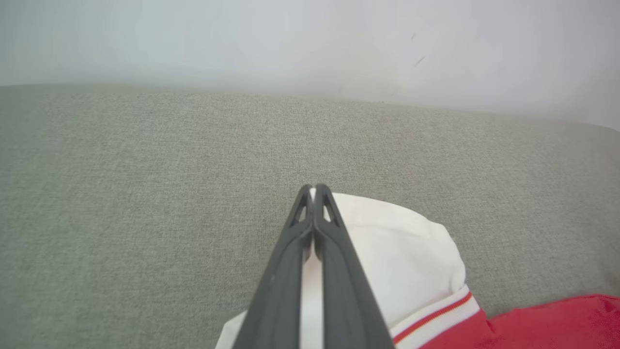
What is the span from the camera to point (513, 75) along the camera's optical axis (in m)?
0.406

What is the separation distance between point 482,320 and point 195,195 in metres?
0.200

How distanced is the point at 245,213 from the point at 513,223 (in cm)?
22.2

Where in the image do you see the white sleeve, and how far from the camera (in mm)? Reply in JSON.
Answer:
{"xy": [402, 247], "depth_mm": 147}

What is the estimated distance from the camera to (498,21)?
32.2 cm

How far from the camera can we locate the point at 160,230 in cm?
14.6

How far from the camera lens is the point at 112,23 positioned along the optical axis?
0.258 meters

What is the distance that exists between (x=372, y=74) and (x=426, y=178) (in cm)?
23.4

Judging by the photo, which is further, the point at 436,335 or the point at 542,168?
the point at 542,168

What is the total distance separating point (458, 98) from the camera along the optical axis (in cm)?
43.3

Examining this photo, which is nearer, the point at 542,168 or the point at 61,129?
the point at 61,129

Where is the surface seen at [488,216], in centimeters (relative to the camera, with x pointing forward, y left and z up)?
(19.2, -15.1, -2.9)

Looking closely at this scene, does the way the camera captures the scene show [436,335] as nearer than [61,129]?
Yes

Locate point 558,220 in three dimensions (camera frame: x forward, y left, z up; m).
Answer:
(0.205, -0.232, -0.035)

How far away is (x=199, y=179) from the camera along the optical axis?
17.0 cm

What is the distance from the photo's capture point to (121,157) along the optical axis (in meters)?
0.172

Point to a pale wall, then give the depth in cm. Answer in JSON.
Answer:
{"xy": [310, 43], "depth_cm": 31.5}

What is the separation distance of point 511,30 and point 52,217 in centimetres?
57.0

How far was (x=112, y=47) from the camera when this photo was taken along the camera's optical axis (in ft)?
0.910
